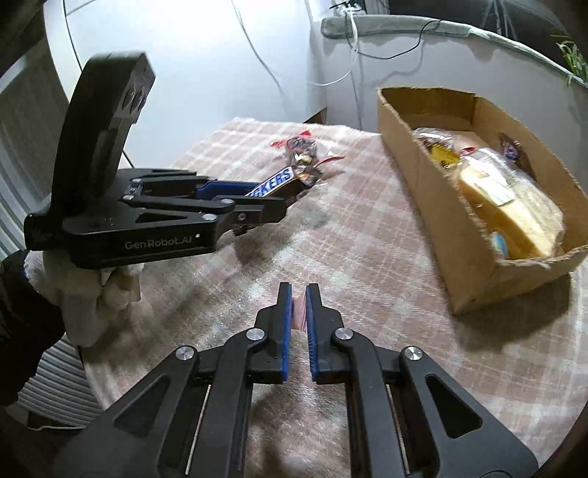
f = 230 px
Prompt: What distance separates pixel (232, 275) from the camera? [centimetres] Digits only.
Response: 17.0

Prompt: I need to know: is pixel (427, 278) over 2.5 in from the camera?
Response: yep

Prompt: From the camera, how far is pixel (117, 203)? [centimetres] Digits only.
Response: 9.0

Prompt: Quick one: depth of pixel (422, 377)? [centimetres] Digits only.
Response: 4.7

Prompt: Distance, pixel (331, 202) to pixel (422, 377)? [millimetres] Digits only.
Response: 168

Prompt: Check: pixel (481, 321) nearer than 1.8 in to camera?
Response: nope

